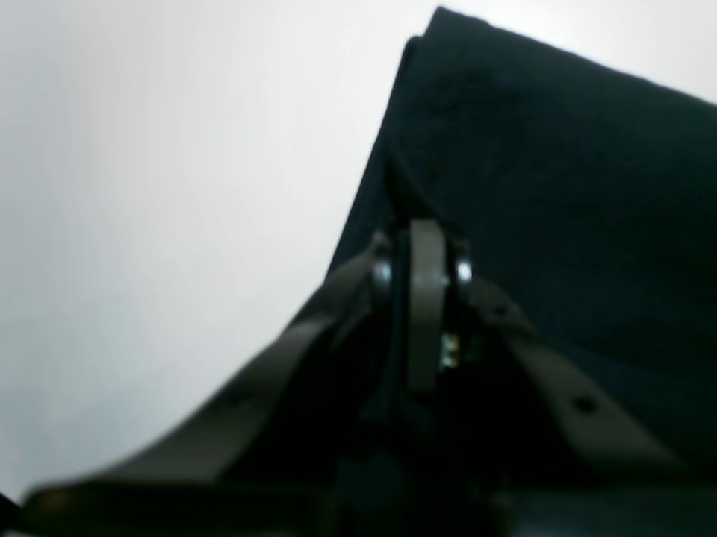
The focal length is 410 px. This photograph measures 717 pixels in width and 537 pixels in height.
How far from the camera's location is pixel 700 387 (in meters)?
0.134

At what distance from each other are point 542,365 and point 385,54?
13.0 cm

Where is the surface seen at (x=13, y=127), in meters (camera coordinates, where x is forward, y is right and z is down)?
(0.171, -0.130, -0.054)

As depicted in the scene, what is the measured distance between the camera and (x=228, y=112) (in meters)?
0.158

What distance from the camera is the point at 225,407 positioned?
63 mm

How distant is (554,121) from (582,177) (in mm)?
24

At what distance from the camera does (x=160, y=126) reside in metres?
0.161

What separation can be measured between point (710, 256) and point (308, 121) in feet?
0.524

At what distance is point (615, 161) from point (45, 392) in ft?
0.735

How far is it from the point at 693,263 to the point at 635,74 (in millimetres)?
76

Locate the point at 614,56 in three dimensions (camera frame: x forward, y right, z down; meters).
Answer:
(0.147, 0.100, -0.083)

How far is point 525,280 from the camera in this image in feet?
0.468

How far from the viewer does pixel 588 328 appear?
0.459ft

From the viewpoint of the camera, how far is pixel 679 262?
0.138 metres

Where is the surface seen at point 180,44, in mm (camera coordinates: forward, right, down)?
(164, -67, -85)

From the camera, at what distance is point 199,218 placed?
15.5 centimetres

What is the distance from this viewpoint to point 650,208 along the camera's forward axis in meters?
0.141

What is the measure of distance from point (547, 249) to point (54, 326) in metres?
0.180
